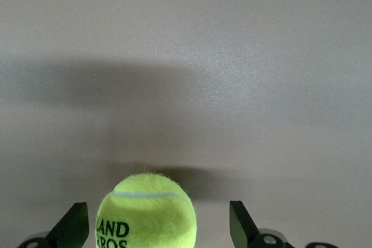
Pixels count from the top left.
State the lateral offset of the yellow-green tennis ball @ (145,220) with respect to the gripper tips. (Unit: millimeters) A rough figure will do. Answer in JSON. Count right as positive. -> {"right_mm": -6}
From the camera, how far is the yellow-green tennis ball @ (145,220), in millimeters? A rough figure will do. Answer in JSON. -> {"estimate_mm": 133}
